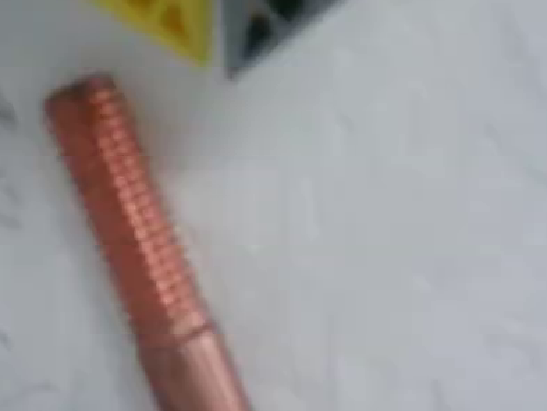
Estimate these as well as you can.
The distance from the camera to the surface at 344,183 is 14.1 cm.
Measured from the camera, the surface at 24,142 is 13.2 cm away.
The surface at 25,185 and the surface at 416,238 sit about 8.5 cm from each other.
Seen from the camera, the surface at 266,231 lies at a depth of 13.8 cm.
Relative to the camera, the surface at 263,375 sits at a depth of 13.6 cm.
